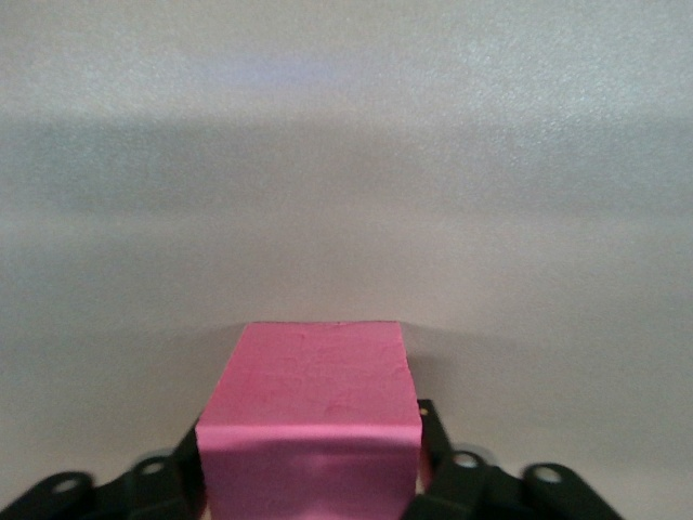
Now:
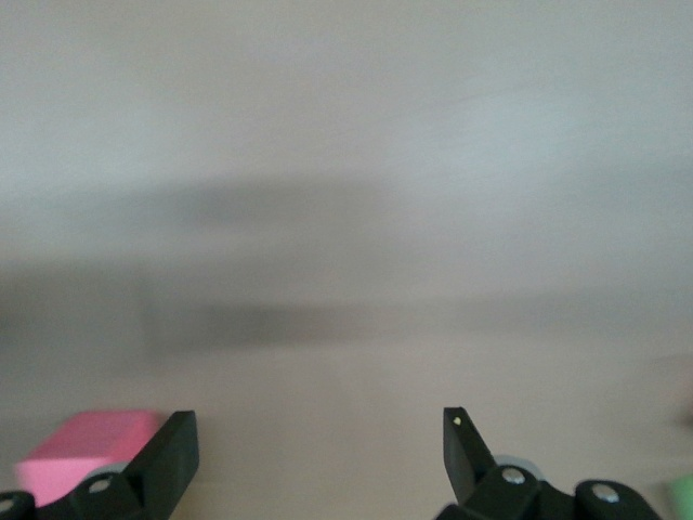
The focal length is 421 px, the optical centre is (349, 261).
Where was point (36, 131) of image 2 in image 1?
out of view
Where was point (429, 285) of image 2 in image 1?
out of view
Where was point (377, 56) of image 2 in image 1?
out of view
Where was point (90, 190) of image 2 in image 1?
out of view
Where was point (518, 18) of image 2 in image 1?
out of view
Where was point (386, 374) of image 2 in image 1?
out of view
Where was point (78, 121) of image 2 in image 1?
out of view
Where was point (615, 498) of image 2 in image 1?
on the gripper
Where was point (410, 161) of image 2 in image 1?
out of view
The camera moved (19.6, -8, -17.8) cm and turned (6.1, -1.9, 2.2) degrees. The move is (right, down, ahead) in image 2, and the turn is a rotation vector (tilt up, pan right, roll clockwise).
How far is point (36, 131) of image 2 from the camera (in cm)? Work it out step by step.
In image 1: out of view, so can't triangulate
Depth by eye ≈ 29.2 cm
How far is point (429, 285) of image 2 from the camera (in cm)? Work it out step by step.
In image 1: out of view, so can't triangulate
Depth by eye ≈ 30.3 cm
